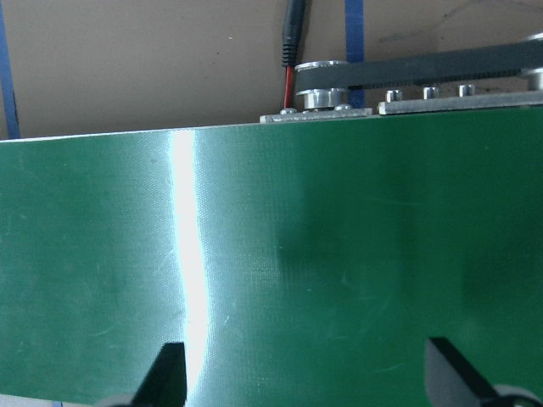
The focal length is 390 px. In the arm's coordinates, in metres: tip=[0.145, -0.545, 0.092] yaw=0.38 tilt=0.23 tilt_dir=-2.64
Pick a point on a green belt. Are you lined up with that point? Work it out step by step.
Green belt: pixel (356, 255)
Going straight down, the gripper lands at: (312, 319)
Offset right in the picture ≈ 0.021 m
Offset up in the picture ≈ 0.033 m
Picture right, in the arm's axes = (cos(yaw), sin(yaw)) = (cos(0.38), sin(0.38)) = (0.929, 0.371)
Picture up, in the arm's axes = (-sin(yaw), cos(yaw)) = (-0.371, 0.929)
Move = offset right × picture right + offset up × picture up = 0.021 × (0.929, 0.371) + 0.033 × (-0.371, 0.929) = (0.007, 0.038) m
Goal = tip + move = (0.145, -0.545) + (0.007, 0.038) = (0.152, -0.507) m
Length of the move = √(0.007² + 0.038²) = 0.039 m
Lined up (within 0.02 m)? 0.039 ≥ 0.02, so no
